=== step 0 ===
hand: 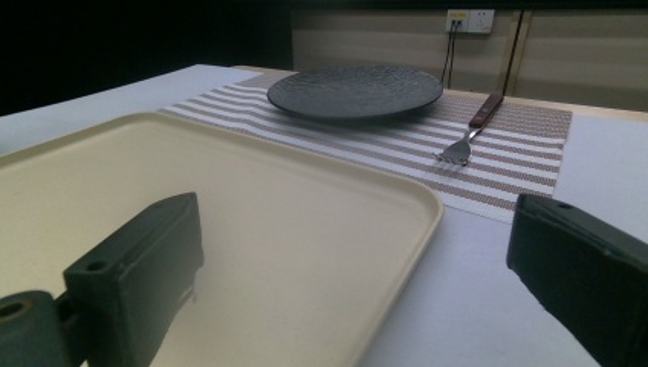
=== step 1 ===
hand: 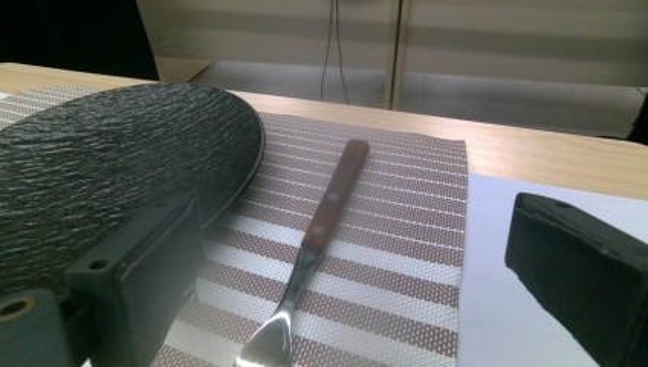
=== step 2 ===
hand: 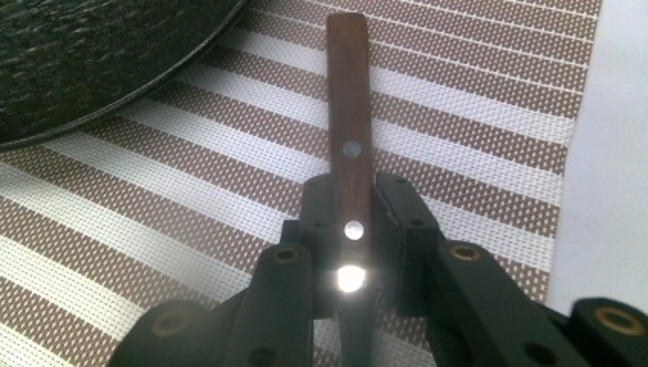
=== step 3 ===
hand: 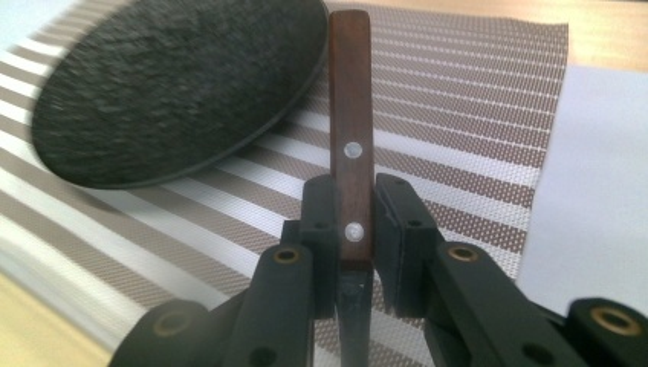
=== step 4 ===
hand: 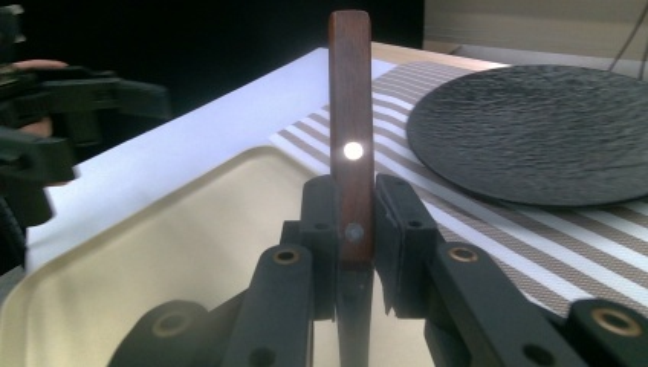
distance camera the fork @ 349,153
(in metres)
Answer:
0.091 meters.
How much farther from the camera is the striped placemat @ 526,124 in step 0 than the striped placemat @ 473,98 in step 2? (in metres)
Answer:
0.213 meters.
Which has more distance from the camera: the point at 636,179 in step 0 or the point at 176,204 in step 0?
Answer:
The point at 636,179 in step 0.
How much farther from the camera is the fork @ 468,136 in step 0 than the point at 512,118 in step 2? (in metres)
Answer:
0.187 meters.
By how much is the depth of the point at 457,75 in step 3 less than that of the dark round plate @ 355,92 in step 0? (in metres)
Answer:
0.228 meters.
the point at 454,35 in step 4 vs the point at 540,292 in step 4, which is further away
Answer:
The point at 454,35 in step 4.
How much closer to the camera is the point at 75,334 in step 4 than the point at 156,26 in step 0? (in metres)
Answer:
0.644 meters.
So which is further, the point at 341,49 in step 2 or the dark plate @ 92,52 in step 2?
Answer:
The dark plate @ 92,52 in step 2.
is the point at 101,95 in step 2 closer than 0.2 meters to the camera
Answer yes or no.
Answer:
Yes.
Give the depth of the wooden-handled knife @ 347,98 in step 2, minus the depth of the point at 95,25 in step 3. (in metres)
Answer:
-0.158 meters.
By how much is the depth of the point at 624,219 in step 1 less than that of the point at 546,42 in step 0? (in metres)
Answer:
1.033 meters.
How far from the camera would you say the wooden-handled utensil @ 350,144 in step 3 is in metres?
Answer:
0.091 meters.
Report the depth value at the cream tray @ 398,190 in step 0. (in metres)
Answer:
0.233 meters.
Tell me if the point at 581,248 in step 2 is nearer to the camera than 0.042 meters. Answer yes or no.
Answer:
No.
